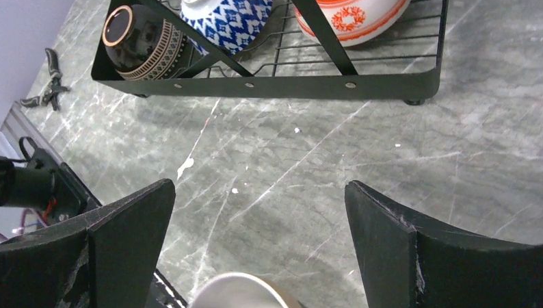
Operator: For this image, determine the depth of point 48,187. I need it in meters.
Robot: 0.464 m.
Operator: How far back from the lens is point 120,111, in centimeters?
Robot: 45.7 cm.
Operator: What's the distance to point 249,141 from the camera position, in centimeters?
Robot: 33.2 cm.
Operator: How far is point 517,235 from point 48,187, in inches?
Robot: 23.1 in.
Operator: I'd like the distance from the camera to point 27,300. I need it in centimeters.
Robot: 6.2 cm.
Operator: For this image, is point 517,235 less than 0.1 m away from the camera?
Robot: No.
